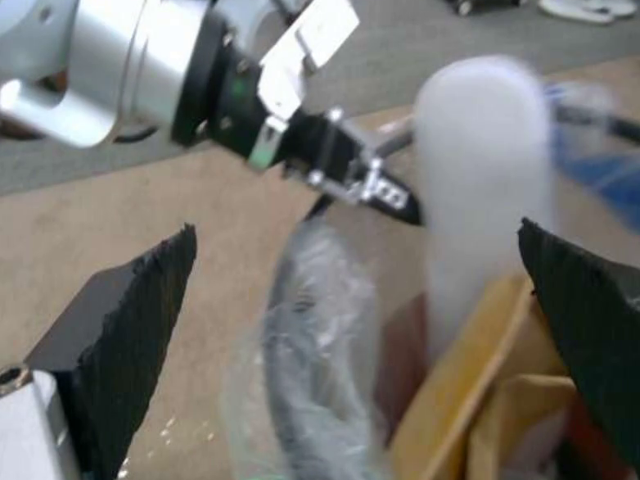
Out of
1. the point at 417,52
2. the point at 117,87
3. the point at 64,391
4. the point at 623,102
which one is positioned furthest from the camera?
the point at 417,52

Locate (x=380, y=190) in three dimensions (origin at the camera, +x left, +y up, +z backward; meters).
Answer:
(-0.041, 0.025, -0.272)

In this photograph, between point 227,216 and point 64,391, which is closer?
point 64,391

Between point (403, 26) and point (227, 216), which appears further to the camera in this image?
point (403, 26)

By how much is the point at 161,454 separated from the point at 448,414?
0.435 metres

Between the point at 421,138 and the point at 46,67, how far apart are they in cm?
21.6

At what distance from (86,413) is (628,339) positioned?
108 mm

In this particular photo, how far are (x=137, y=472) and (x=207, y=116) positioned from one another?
1.379ft

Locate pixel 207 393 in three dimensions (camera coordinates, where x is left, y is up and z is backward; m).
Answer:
(0.162, -0.166, -0.578)

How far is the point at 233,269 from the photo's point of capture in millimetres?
725

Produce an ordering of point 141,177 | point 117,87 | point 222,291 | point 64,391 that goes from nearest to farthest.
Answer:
point 64,391 < point 117,87 < point 222,291 < point 141,177

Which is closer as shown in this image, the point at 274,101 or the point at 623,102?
the point at 274,101

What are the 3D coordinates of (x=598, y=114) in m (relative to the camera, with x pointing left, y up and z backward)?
(-0.159, 0.054, -0.224)

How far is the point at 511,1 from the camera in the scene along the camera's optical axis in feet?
5.251

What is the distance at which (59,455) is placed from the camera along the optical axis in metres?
0.068

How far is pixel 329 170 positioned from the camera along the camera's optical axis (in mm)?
251

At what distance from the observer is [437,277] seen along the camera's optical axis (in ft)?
1.004

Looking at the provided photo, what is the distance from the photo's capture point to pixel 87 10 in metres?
0.199

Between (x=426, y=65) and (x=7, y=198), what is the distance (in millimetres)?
1134

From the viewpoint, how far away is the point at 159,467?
512 millimetres

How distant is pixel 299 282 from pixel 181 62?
0.112 meters

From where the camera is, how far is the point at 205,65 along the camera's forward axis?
0.223m

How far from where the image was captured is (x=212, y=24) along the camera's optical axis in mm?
226
